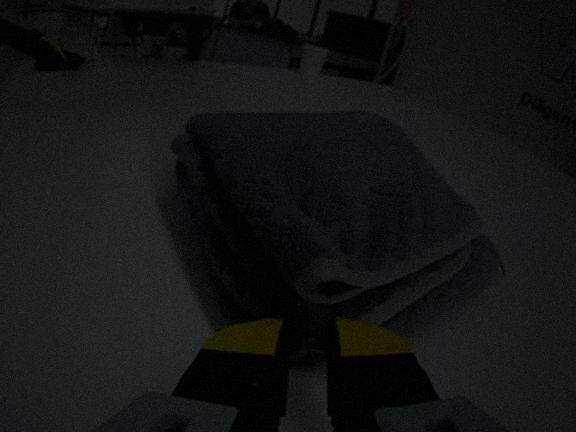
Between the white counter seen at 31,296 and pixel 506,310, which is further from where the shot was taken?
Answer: I'd go with pixel 506,310.
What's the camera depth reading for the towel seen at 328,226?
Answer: Around 13.9cm.
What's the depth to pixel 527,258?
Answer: Somewhere near 25.5cm.
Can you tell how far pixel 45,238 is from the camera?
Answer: It's roughly 15.4cm from the lens.
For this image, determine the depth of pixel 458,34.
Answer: 214.4cm, roughly.
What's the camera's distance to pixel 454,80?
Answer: Approximately 230.9cm.
